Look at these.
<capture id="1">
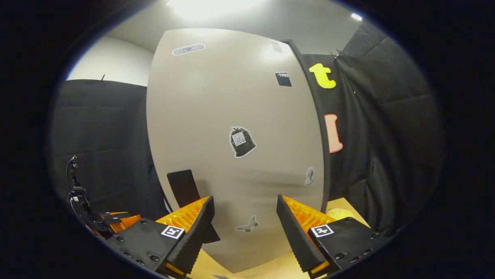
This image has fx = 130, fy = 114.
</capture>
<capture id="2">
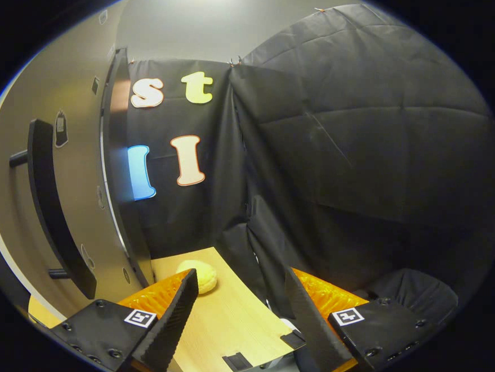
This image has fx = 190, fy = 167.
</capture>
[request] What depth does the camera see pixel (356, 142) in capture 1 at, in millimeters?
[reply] 707
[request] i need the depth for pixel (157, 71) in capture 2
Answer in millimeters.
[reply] 716
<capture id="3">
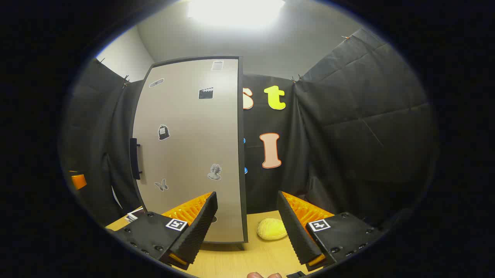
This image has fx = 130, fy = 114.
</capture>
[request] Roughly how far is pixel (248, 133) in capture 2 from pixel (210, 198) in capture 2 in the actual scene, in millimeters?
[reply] 468
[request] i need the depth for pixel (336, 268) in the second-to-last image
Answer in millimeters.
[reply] 616
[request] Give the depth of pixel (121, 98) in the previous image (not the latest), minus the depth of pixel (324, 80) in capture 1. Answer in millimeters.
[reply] -378
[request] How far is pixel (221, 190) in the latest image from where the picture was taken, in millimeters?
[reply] 342
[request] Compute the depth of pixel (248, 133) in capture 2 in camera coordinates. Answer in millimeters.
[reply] 927
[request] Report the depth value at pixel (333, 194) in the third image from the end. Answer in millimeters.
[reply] 768
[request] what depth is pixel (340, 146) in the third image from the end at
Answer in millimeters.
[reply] 756
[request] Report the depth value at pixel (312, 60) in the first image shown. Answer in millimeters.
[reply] 768
